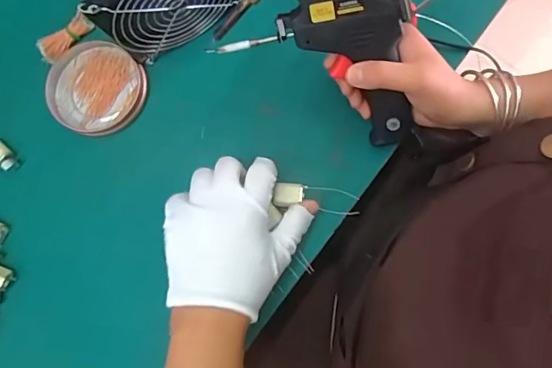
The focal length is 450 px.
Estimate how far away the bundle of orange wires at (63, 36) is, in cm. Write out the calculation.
Endpoints: (41, 56), (87, 17)
Physical size ≈ 5.8 cm
Size in pixels = √((87 − 41)² + (56 − 17)²) = 60 px
Distance = focal length × physical size / size in pixels = 450 × 5.8 / 60 = 43.5 cm
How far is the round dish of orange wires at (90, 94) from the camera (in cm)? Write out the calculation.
Endpoints: (44, 88), (148, 88)
Physical size ≈ 9.9 cm
Size in pixels = 148 − 44 = 104 px
Distance = focal length × physical size / size in pixels = 450 × 9.9 / 104 = 42.8 cm
